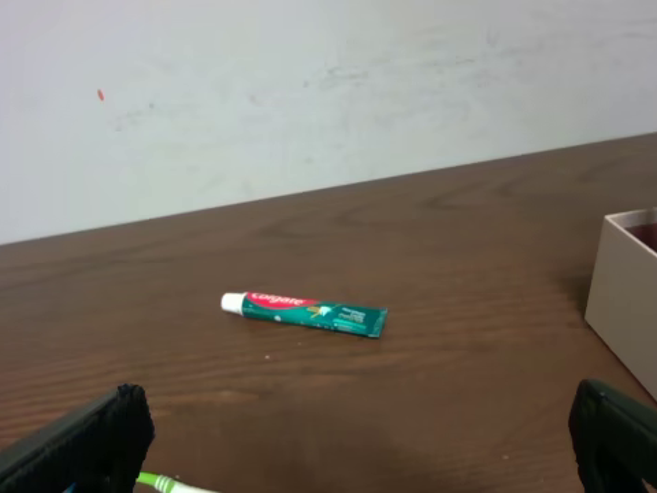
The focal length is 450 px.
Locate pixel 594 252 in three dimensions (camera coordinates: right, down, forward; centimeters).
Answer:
(25.3, 0.6, 40.7)

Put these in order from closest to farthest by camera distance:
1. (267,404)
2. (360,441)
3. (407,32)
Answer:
(360,441) → (267,404) → (407,32)

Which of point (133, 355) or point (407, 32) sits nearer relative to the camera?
point (133, 355)

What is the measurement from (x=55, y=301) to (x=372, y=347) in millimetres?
348

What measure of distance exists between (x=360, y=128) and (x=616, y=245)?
0.378m

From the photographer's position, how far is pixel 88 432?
75 mm

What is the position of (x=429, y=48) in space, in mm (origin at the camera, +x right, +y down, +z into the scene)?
(126, -246, 546)

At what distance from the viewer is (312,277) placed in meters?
0.446

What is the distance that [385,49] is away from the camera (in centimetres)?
54.4

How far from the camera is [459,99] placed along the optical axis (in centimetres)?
58.0

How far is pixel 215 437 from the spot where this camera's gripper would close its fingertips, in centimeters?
24.1

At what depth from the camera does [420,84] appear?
56.6 cm

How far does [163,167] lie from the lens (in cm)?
59.5

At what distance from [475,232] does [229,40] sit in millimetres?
359

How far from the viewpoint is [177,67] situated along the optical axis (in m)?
0.536

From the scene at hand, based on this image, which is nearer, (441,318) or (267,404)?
(267,404)

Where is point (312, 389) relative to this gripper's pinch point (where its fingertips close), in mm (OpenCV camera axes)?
(-15, 70, 228)

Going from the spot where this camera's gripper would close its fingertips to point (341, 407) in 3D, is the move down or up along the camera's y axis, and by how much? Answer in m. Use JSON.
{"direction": "down", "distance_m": 0.077}

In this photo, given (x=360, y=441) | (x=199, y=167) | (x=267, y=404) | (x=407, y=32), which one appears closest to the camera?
(x=360, y=441)

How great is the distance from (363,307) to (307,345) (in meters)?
0.056

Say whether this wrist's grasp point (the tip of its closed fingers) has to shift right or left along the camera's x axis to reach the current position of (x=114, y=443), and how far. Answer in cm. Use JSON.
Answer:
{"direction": "left", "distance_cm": 4.3}

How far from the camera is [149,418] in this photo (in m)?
0.099

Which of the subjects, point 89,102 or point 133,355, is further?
point 89,102

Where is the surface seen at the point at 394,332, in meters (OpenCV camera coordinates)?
(0.054, 0.070, 0.360)

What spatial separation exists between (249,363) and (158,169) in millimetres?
349

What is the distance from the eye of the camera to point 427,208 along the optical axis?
1.745 ft

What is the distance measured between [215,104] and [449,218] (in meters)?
0.319
